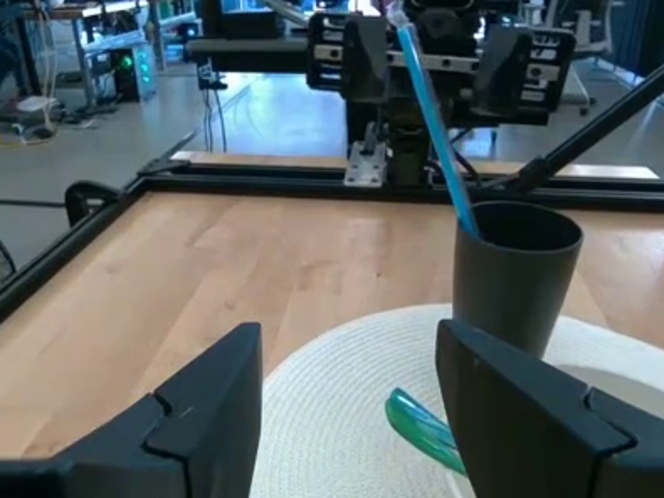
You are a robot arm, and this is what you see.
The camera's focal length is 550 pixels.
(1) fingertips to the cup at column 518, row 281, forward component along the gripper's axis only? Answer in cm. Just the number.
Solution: 20.0
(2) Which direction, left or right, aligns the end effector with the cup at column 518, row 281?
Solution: right
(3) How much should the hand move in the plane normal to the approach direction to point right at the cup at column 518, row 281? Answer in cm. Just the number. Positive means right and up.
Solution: 12.2, -7.6
